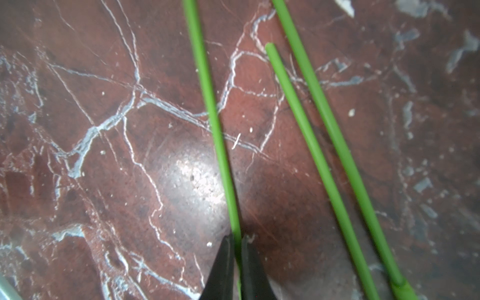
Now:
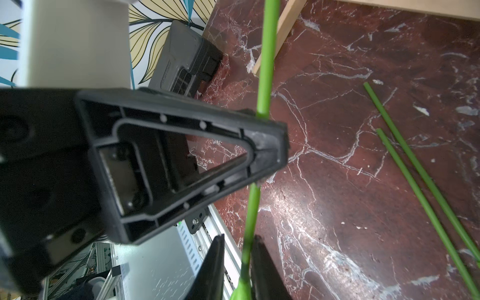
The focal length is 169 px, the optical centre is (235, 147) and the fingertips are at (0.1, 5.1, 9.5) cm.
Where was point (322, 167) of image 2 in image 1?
[172, 137]
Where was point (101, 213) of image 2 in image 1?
out of view
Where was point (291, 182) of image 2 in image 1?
[117, 174]
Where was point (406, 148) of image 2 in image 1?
[315, 88]
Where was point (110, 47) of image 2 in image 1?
out of view
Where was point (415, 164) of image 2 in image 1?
[327, 121]
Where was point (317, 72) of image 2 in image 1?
out of view
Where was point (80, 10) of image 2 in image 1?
out of view
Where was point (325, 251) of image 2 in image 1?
[182, 297]
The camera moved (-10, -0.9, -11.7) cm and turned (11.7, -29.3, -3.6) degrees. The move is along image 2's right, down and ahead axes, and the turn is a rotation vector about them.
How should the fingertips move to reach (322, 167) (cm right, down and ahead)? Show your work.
In image 1: (172, 137)
Lens distortion: small
Without the rotation = (172, 137) rotated by (-11.7, 29.3, 3.6) degrees = (261, 171)
Disparity in x = 261 − 322 = -61 px
Pixels from centre = 261 − 235 = 26 px
Depth = (focal length × move right − pixels from centre × move ahead) / disparity = (169 × (-10) − 26 × (-11.7)) / (-61) = (-1690 − (-304.2)) / (-61) = -1385.8 / (-61) = 22.7 cm
Right of the camera ≈ 11.7 cm
Down from the camera ≈ 2.5 cm
From the fingertips = (right, down, depth) − fingertips = (11.7, 2.5, 22.7) − (0.1, 5.1, 9.5) = (11.6, -2.6, 13.2) cm
Is that point where the fingertips would close? no
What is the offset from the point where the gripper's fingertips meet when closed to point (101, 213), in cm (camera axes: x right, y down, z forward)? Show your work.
In image 1: out of view, so can't triangulate
Depth by eye ≈ 7.9 cm
Right of the camera ≈ -6.3 cm
Down from the camera ≈ 2.9 cm
From the fingertips = (right, down, depth) − fingertips = (-6.3, 2.9, 7.9) − (0.1, 5.1, 9.5) = (-6.4, -2.2, -1.6) cm
Is that point where the fingertips would close? no
